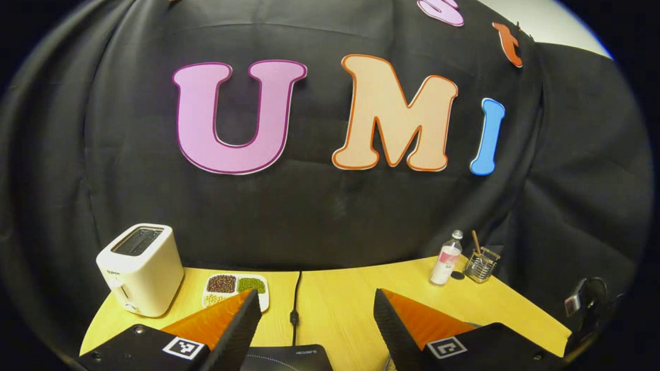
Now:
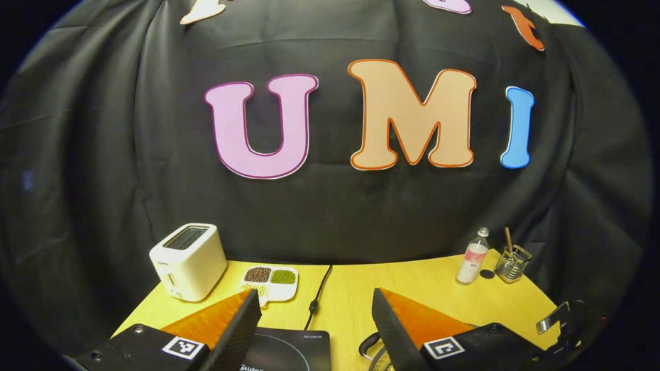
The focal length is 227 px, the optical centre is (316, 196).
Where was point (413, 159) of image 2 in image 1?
[393, 161]
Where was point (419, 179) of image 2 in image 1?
[394, 182]
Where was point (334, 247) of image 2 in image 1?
[302, 252]
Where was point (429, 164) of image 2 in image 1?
[407, 166]
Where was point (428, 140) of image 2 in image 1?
[409, 142]
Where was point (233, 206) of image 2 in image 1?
[191, 204]
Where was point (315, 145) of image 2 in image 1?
[293, 139]
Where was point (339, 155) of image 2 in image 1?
[317, 152]
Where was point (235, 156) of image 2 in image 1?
[199, 146]
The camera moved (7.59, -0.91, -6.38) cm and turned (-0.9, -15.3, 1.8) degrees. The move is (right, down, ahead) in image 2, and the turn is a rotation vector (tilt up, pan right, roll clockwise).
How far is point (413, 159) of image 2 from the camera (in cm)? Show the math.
In image 1: (393, 161)
Lens distortion: too large to triangulate
Depth ≈ 54.2 cm
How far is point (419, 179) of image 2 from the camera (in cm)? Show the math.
In image 1: (394, 182)
Lens distortion: too large to triangulate
Depth ≈ 56.7 cm
